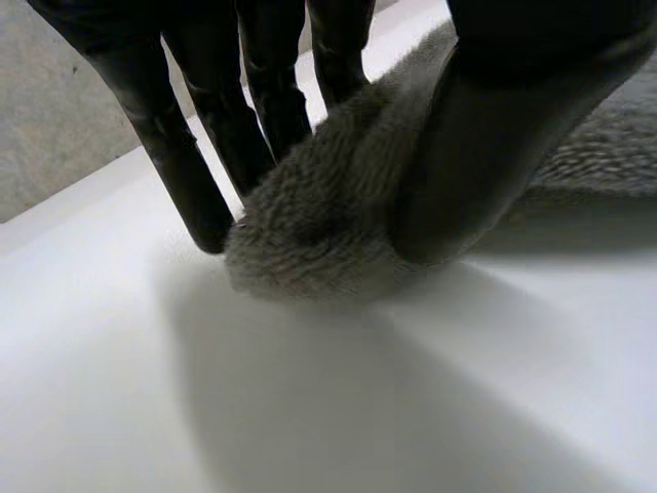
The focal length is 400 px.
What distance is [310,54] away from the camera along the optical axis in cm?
54.5

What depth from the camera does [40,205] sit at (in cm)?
42.4

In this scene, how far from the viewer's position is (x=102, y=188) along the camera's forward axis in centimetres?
39.5

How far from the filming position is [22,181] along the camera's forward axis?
0.440 meters

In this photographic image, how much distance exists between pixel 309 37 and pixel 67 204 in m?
0.384

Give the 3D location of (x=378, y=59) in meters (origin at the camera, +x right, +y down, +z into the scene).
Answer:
(0.048, -0.190, 0.399)

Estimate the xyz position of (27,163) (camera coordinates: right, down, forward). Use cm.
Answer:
(-33.1, -9.4, 43.7)

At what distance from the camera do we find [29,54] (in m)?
0.410

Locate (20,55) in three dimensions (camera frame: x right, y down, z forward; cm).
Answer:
(-31.5, -19.8, 40.7)

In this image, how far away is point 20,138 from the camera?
0.427 m

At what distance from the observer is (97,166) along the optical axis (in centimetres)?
47.4

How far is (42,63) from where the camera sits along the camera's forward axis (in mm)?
417

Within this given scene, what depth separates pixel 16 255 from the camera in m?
0.318
